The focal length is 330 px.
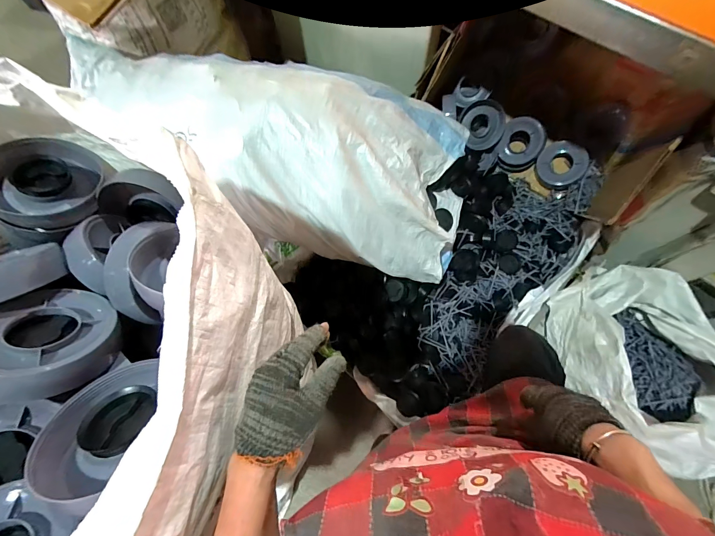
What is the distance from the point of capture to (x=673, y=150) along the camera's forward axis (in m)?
0.811

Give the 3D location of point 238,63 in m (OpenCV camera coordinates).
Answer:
(-0.314, -0.541, 0.875)

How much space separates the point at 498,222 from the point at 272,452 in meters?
1.094

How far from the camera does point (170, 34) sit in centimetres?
114.6

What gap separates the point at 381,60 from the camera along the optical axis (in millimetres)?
1244

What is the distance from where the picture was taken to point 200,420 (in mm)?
324

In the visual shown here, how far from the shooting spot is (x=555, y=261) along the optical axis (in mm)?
1203

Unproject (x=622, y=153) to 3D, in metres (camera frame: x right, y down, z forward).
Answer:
(0.878, -0.380, 1.100)

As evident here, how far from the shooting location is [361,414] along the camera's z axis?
3.904 ft

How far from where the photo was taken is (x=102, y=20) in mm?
867

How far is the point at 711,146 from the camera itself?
74.9cm

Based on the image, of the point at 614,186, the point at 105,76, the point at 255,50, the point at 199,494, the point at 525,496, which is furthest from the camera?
the point at 255,50

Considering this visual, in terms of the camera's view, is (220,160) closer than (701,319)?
Yes

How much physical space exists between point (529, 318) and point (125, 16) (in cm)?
160.1

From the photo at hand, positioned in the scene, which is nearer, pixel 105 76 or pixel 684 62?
pixel 684 62

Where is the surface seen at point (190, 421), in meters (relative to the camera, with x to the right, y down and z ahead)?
(-0.157, 0.145, 0.312)

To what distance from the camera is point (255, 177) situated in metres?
0.842

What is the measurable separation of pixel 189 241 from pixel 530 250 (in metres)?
1.131

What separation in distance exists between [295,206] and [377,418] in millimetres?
811

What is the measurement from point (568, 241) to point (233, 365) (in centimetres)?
122.2

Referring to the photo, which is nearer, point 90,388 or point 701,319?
point 90,388

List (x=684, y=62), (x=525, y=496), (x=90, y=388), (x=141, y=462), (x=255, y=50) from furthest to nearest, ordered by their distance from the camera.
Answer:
1. (x=255, y=50)
2. (x=684, y=62)
3. (x=90, y=388)
4. (x=141, y=462)
5. (x=525, y=496)

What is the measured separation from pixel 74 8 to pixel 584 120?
1.518m
